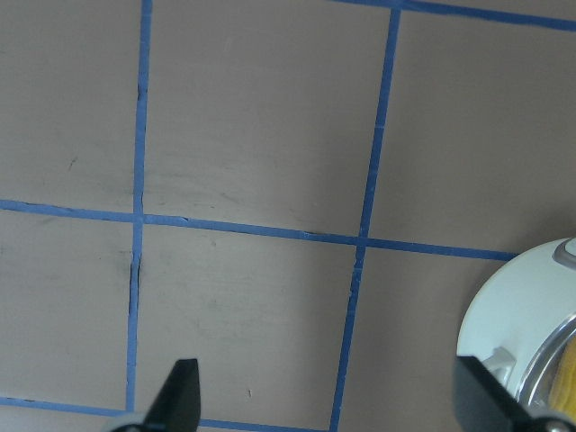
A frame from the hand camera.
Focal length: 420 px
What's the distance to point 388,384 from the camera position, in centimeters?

47.9

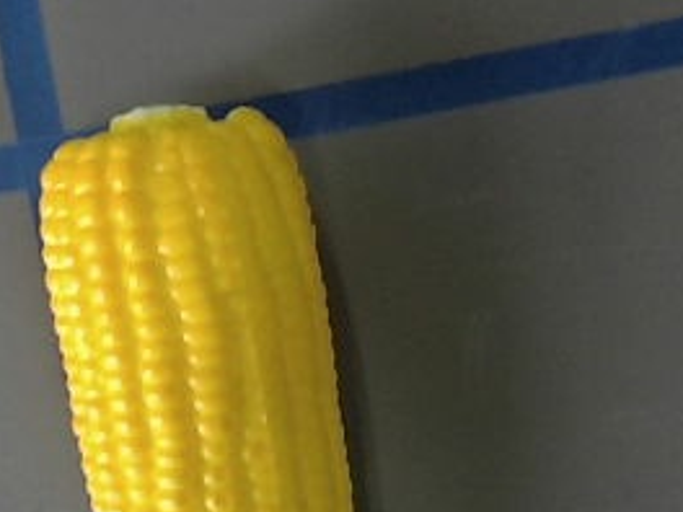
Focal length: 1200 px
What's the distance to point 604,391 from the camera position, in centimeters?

26.3

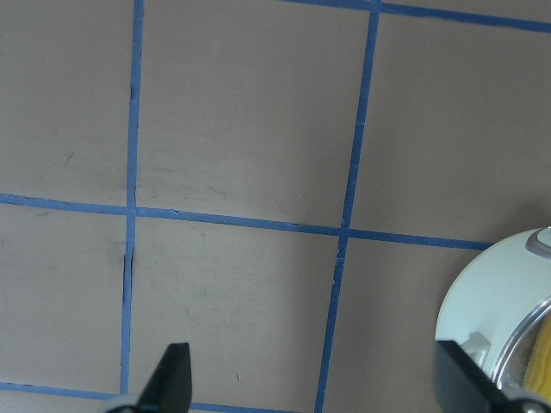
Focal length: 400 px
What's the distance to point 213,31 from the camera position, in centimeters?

40.7

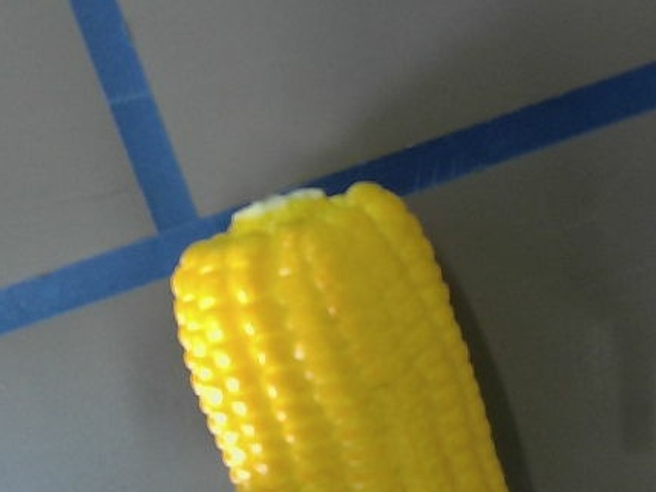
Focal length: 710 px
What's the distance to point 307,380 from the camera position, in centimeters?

12.2

